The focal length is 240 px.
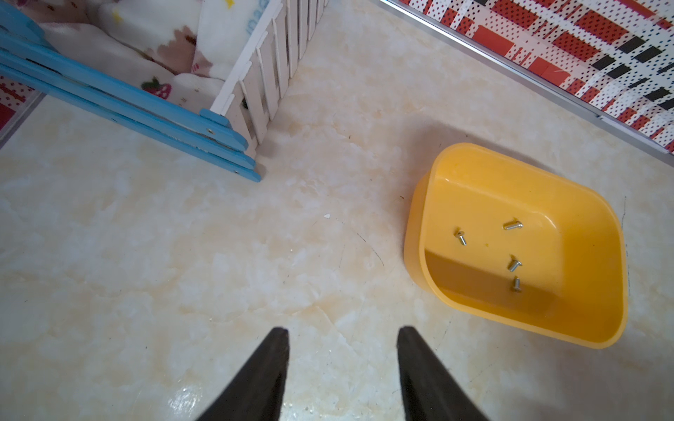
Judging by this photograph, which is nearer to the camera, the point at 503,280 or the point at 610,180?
the point at 503,280

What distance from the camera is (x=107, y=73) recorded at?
0.700 feet

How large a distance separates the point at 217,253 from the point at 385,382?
22.2cm

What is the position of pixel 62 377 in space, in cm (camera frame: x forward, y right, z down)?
(20.7, -24.4, 14.0)

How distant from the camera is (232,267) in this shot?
0.250m

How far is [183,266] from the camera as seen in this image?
0.242m

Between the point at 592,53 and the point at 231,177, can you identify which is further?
the point at 592,53

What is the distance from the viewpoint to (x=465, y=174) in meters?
0.299

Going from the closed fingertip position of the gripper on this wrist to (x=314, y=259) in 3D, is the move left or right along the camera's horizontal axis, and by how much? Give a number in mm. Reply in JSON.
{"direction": "left", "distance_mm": 29}

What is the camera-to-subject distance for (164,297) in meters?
0.233

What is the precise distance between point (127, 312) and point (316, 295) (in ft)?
0.593

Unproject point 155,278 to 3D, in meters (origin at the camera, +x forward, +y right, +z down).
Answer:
(0.235, -0.184, 0.066)

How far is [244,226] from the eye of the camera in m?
0.261

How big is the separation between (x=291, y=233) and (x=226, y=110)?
135mm

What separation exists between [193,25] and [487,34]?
44.9cm

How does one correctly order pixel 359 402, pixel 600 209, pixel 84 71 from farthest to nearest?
1. pixel 600 209
2. pixel 359 402
3. pixel 84 71

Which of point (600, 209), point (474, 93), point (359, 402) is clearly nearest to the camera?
point (359, 402)

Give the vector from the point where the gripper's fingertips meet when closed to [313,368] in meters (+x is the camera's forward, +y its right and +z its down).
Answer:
(0.149, -0.028, 0.106)

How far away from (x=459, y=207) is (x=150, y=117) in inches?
13.72

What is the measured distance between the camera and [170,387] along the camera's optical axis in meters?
0.219

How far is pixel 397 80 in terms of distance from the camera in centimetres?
34.0

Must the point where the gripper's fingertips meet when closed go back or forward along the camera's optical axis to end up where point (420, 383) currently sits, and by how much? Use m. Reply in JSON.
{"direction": "back", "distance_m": 0.025}

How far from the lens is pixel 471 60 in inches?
14.78

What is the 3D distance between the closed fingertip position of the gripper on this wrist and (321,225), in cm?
18.6

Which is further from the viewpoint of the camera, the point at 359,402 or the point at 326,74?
the point at 326,74

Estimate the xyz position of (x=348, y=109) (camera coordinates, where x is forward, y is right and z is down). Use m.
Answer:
(0.315, 0.011, -0.122)
